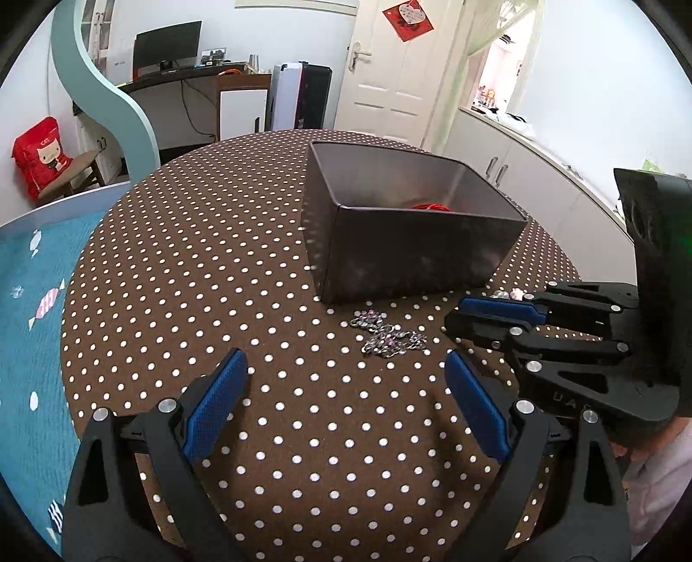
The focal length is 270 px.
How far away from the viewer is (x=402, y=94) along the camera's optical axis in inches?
68.96

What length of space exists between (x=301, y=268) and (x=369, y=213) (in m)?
0.08

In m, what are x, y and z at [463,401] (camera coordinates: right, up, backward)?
(0.046, -0.048, -0.089)

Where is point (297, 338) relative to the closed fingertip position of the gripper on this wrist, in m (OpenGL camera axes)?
(-0.026, 0.002, -0.010)

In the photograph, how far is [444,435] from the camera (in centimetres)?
11.4

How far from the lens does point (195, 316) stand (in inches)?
5.33

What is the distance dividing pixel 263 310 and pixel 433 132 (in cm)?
249.8

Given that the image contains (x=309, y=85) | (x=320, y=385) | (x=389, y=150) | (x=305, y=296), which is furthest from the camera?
(x=309, y=85)

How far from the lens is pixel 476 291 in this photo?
0.20 metres

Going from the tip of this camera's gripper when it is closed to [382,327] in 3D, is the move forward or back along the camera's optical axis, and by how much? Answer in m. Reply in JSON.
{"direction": "forward", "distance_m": 0.024}

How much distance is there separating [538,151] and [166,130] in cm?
239.8

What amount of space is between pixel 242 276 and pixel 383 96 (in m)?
2.18

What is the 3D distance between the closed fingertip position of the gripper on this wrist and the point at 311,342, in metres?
0.02

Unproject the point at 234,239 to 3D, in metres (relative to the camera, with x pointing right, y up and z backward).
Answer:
(-0.084, 0.029, -0.185)

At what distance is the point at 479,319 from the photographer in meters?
0.14

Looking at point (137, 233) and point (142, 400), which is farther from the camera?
point (137, 233)

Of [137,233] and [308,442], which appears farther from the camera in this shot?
[137,233]

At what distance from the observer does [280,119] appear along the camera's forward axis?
1.41 m

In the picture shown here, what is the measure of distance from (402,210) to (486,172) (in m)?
1.14

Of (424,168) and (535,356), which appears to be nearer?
(535,356)

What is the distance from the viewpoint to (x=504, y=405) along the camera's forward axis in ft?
0.22

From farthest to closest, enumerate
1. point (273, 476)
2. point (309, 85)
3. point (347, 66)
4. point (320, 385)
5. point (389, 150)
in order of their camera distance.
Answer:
point (347, 66), point (309, 85), point (389, 150), point (320, 385), point (273, 476)

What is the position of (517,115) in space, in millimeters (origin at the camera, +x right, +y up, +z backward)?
(1038, 995, -1133)

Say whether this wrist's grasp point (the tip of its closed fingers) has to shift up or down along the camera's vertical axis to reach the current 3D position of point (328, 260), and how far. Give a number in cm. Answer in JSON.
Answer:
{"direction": "up", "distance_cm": 4.4}

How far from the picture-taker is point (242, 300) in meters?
0.15

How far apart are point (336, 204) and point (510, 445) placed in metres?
0.11

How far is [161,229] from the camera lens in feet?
0.58
